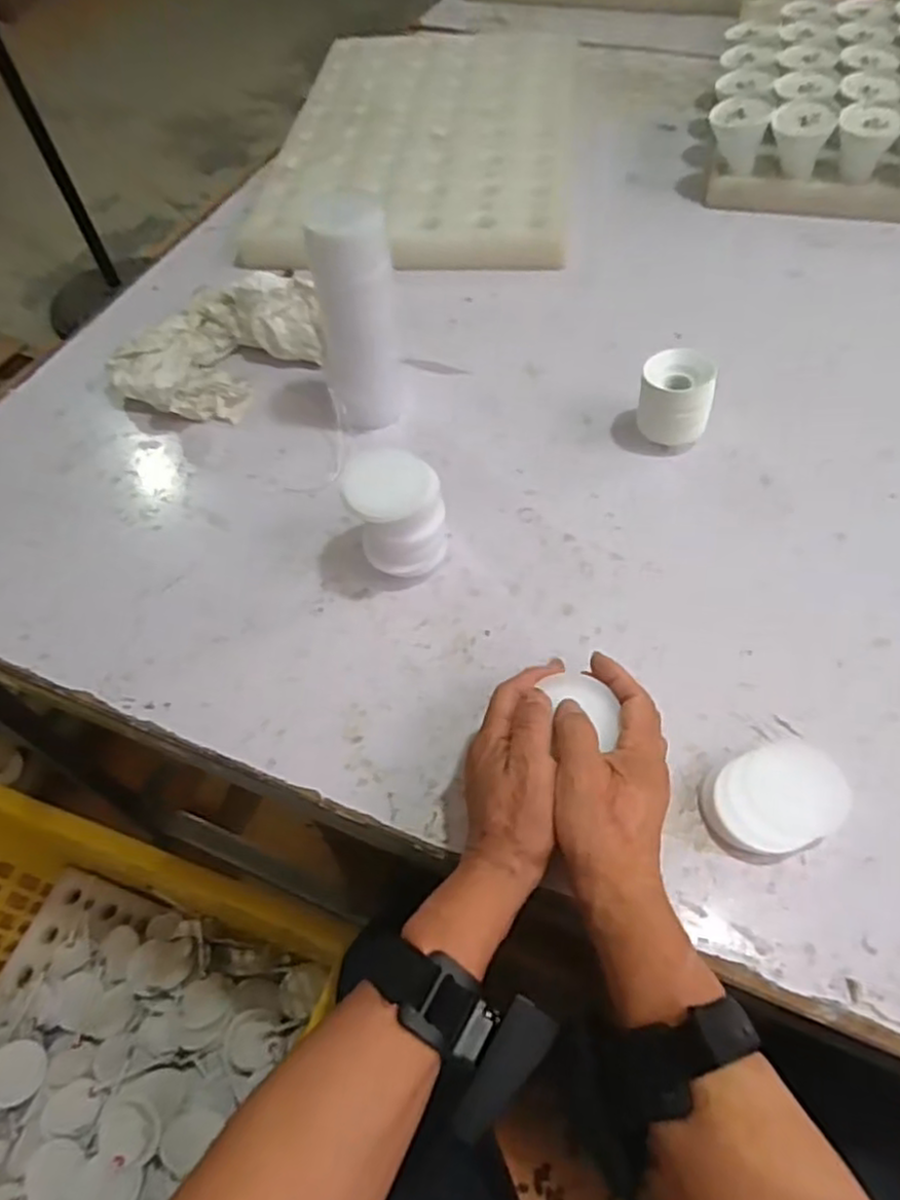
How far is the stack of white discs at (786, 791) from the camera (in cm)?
44.2
